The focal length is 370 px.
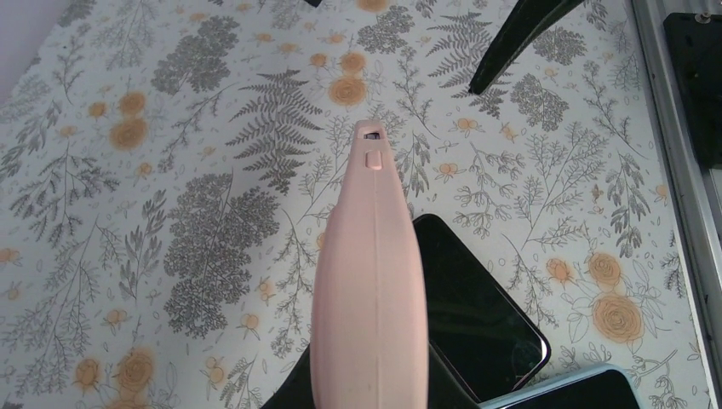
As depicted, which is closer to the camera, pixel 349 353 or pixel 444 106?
pixel 349 353

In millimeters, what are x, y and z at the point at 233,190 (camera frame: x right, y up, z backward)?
(-126, 13, -359)

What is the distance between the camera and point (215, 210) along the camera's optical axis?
1.151 feet

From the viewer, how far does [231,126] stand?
390 millimetres

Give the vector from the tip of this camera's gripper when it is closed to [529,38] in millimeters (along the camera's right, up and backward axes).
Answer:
(58, 93, -36)

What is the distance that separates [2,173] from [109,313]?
0.676 ft

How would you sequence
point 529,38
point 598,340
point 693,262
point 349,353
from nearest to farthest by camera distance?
1. point 349,353
2. point 529,38
3. point 598,340
4. point 693,262

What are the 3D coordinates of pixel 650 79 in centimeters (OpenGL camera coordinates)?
(31.4, 13.5, -39.6)

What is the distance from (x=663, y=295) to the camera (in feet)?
1.006

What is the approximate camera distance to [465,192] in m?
0.350

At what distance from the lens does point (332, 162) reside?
1.207 feet

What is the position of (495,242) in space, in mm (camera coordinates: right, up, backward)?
(119, -35, -330)

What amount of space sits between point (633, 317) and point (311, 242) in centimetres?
27.8

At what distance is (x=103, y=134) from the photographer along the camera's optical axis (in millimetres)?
391

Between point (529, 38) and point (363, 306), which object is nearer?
point (363, 306)

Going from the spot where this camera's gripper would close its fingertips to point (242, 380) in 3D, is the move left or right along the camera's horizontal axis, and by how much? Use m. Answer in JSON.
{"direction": "left", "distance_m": 0.097}

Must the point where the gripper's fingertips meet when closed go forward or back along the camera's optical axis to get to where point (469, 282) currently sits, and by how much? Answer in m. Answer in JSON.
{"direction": "forward", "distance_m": 0.212}

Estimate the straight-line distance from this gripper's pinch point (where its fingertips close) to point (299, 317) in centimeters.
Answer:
22.9

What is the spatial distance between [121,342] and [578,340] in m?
0.376

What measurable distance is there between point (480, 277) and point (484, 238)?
40 millimetres

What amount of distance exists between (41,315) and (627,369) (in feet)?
1.599

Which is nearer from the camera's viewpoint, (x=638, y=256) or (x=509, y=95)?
(x=638, y=256)

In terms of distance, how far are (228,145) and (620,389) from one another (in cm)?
39.4

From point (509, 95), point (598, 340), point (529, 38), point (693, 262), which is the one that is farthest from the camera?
point (509, 95)

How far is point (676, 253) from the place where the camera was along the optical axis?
320 millimetres

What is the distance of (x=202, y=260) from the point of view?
0.332 metres

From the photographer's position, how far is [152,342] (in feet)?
0.999
